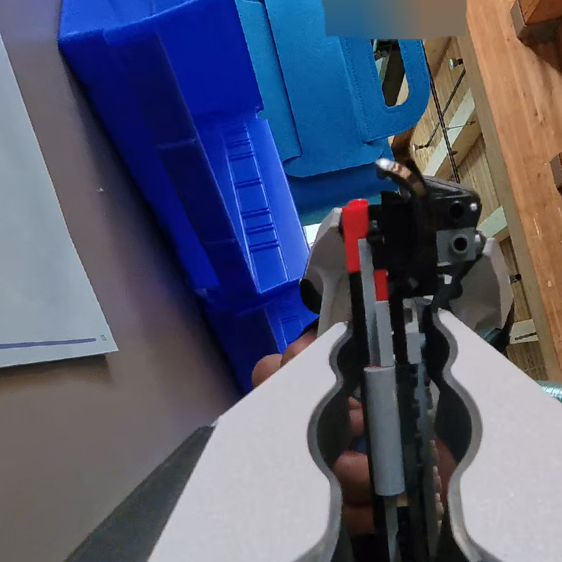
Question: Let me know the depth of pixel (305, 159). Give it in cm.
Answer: Around 71.3 cm.

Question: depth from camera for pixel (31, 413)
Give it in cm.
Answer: Around 15.8 cm.

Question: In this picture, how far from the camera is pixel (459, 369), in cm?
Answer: Around 10.0 cm.

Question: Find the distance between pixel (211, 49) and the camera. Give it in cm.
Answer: Around 59.6 cm.

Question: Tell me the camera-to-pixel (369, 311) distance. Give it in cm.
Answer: Around 12.2 cm.

